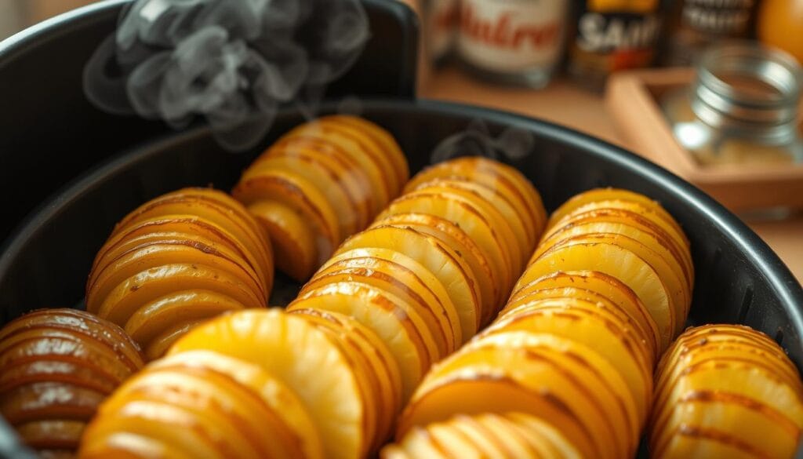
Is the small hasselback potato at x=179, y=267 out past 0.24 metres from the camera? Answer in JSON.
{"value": true}

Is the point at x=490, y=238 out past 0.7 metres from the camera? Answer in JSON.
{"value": false}

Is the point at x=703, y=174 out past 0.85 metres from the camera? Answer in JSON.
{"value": false}

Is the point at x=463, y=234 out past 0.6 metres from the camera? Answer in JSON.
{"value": false}

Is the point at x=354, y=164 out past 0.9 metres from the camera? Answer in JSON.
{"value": false}

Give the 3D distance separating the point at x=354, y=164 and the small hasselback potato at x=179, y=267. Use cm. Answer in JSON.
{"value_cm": 8.7}

